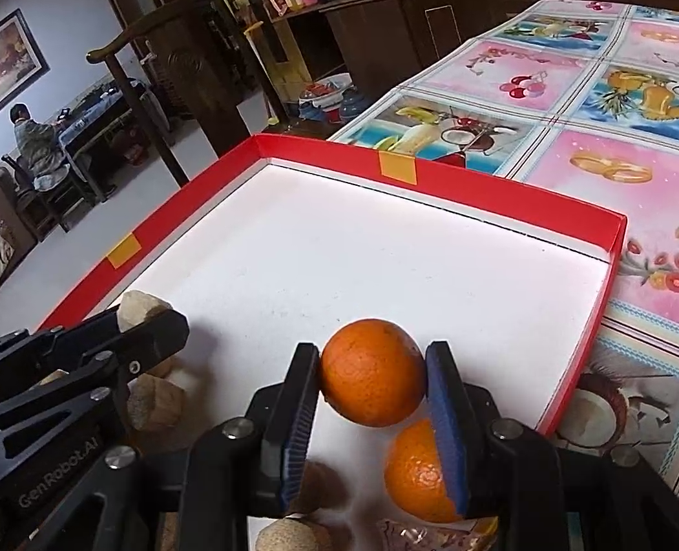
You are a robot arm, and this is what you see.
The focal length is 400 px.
* **the surface at (291,467) depth estimate:** 0.073 metres
* **the surface at (612,548) depth estimate:** 0.042 metres
* **the surface at (282,539) depth estimate:** 0.106 metres
* **the surface at (399,260) depth estimate:** 0.189 metres
